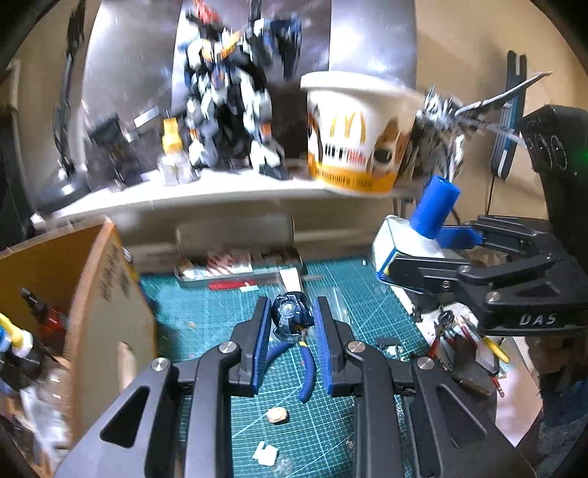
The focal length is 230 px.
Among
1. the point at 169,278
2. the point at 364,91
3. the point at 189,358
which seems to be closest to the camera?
the point at 364,91

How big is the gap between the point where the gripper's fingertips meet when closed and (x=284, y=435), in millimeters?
151

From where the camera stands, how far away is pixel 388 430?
0.143 feet

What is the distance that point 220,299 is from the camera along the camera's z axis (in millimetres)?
301

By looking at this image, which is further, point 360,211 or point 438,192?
point 360,211

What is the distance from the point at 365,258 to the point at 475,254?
2.401ft

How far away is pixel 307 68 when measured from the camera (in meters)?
0.314

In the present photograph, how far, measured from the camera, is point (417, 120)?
26.9cm

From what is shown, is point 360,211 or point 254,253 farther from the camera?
point 360,211

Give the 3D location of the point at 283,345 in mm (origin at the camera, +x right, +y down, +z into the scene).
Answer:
(-12, 116, 248)

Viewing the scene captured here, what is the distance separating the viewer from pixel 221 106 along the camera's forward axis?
0.252 metres

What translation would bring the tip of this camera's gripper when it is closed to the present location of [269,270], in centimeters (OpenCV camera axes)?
(-3.7, 0.1, 21.0)

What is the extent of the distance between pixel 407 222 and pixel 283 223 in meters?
0.265

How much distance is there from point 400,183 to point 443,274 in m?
0.282

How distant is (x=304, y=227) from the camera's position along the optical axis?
40.9cm

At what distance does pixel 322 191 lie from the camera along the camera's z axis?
0.966ft

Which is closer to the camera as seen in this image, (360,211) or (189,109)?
(189,109)

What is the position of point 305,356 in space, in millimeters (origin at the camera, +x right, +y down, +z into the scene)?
(13, 124, 236)

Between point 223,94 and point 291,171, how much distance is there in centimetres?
14.8

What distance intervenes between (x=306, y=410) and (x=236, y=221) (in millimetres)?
295

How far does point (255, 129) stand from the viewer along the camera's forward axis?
0.256m

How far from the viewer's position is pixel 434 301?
0.289 m

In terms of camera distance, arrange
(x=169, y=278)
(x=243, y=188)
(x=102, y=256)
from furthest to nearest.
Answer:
(x=169, y=278) → (x=243, y=188) → (x=102, y=256)

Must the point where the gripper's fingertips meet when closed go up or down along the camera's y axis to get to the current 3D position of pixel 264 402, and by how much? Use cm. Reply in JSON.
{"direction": "down", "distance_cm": 12.5}

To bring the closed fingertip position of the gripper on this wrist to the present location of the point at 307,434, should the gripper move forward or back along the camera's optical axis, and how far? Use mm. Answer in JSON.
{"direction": "forward", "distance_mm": 35}

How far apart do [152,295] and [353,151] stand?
340 millimetres

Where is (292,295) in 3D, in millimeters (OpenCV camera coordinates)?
(-1, 28, 128)
